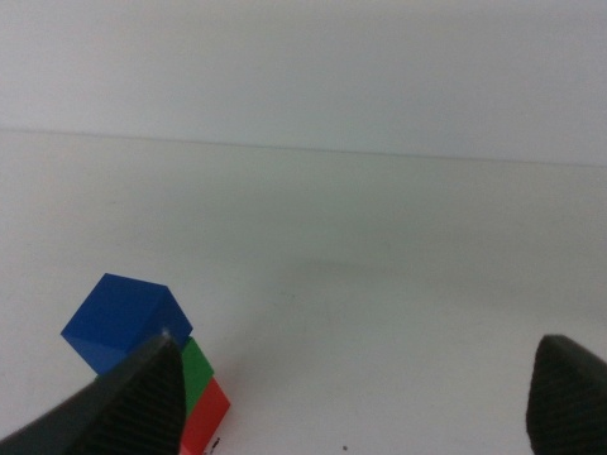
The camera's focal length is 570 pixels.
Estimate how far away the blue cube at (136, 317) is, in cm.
35.7
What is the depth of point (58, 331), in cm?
53.6
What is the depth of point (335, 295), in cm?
54.0
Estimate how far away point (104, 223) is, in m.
0.627
